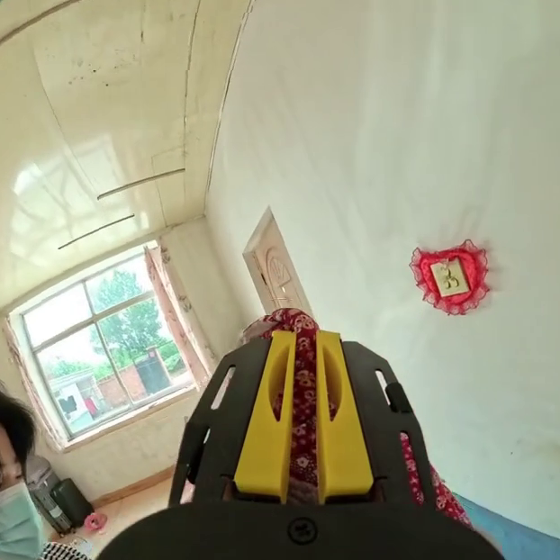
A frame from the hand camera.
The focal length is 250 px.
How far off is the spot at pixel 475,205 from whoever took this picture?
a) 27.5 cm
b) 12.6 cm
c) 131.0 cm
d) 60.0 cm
d
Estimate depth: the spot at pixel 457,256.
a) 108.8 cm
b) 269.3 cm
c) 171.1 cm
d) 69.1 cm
d
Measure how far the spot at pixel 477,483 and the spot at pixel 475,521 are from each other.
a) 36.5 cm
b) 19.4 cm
b
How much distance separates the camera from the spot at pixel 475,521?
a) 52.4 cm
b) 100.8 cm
a
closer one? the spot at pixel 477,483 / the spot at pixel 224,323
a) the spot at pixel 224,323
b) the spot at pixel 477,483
b
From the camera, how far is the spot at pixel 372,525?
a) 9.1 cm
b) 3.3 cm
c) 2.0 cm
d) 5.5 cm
b
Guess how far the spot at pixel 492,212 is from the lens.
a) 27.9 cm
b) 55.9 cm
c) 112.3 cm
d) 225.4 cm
b
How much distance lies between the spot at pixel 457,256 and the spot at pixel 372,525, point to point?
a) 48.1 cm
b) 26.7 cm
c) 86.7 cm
c
